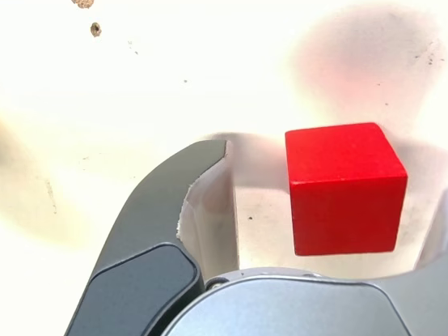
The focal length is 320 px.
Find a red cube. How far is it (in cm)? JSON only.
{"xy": [347, 174], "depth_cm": 10.9}
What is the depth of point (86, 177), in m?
0.173
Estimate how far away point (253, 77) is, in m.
0.132
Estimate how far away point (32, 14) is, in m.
0.125
